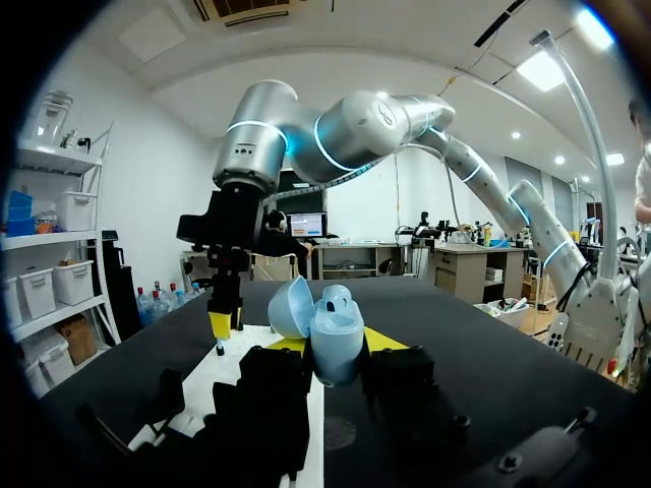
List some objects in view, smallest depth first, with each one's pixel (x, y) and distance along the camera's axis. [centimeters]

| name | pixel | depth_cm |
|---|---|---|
| plastic bottle | [159, 309] | 120.1 |
| plastic bottle | [179, 301] | 131.3 |
| grey desk | [459, 269] | 156.9 |
| computer monitor | [309, 225] | 266.9 |
| grey desk | [359, 259] | 275.6 |

